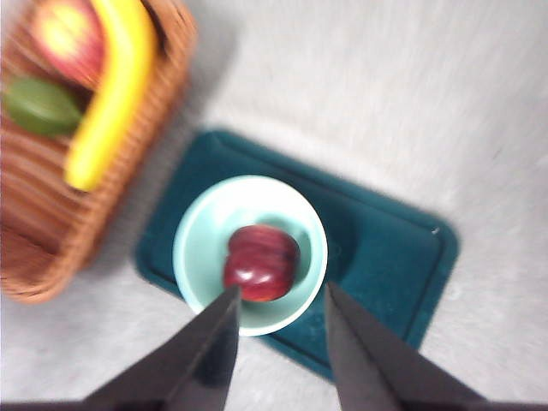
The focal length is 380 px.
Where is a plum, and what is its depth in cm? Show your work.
Location: (261, 263)
Edge pixels: (254, 302), (268, 225)
Size in the image = √((268 - 254)² + (302 - 225)²) = 78 px
Real size ≈ 6.2 cm
Depth = focal length × real size / size in the image = 380 × 6.2 / 78 = 30.2 cm
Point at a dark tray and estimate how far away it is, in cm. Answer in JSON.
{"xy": [386, 257], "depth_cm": 33.3}
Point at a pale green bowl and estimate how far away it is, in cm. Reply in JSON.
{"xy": [199, 232], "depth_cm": 32.8}
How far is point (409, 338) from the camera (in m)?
0.316
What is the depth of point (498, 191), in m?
0.333
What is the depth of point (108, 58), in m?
0.360
